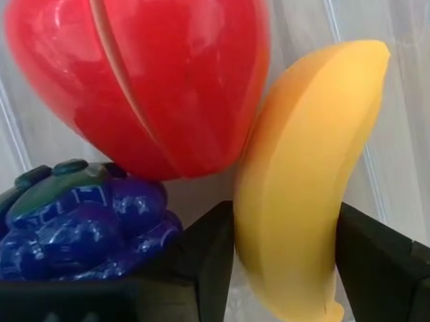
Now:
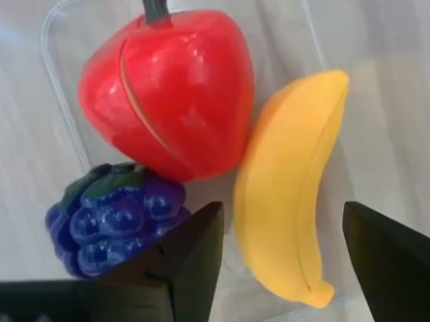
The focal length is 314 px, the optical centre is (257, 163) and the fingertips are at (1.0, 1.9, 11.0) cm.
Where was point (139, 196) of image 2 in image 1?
[105, 197]
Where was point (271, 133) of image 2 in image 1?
[295, 117]
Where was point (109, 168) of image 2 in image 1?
[48, 170]
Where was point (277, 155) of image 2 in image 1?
[305, 149]
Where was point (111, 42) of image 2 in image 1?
out of view
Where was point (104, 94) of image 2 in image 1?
[50, 28]
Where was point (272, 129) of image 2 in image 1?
[299, 112]
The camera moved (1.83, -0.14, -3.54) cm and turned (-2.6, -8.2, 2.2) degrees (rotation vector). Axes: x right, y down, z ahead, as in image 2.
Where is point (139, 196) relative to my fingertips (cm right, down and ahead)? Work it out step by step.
In image 1: (105, 197)
Lens distortion: small
Without the rotation = (105, 197) rotated by (2.6, 8.2, -2.2) degrees = (159, 186)
Shift in x = 159 - 139 = 20 px
Pixels from centre = 159 - 257 = -98 px
Depth = (focal length * move right - pixels from centre * move ahead) / shift = (314 * 1.83 - (-98) * (-3.54)) / 20 = (574.62 - 346.92) / 20 = 227.7 / 20 = 11.4 cm
Right of the camera = (x - centre x) * depth / focal length = (139 - 257) * 11.4 / 314 = -4.3 cm
Down from the camera = (y - centre y) * depth / focal length = (196 - 163) * 11.4 / 314 = 1.2 cm
From the fingertips = (right, down, depth) - fingertips = (-4.3, 1.2, 11.4) - (1.0, 1.9, 11.0) = (-5.3, -0.7, 0.4) cm
Is that point where the fingertips would close? no
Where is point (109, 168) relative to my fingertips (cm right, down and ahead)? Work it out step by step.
In image 1: (48, 170)
Lens distortion: small
Without the rotation = (48, 170) rotated by (2.6, 8.2, -2.2) degrees = (108, 162)
Shift in y = 162 - 168 = -6 px, too small to triangulate
Depth by eye ~ 11.6 cm
Right of the camera = (x - centre x) * depth / focal length = (109 - 257) * 11.6 / 314 = -5.5 cm
Down from the camera = (y - centre y) * depth / focal length = (168 - 163) * 11.6 / 314 = 0.2 cm
From the fingertips = (right, down, depth) - fingertips = (-5.5, 0.2, 11.6) - (1.0, 1.9, 11.0) = (-6.5, -1.7, 0.6) cm
Is that point where the fingertips would close? no
